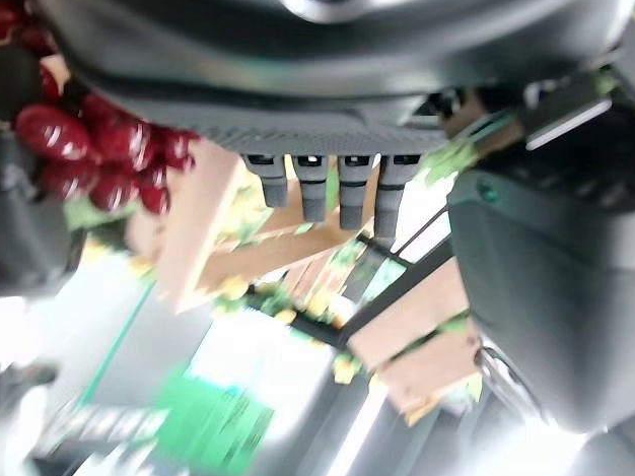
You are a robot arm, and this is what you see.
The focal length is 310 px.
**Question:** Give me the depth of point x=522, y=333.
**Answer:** 9.3 cm

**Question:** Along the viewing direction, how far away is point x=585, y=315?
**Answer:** 7.1 cm

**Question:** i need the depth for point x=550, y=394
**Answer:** 10.3 cm

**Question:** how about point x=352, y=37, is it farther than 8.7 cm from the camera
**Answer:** no

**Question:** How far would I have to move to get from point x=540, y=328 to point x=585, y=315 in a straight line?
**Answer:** 1.7 cm

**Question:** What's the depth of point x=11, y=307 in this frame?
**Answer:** 24.3 cm

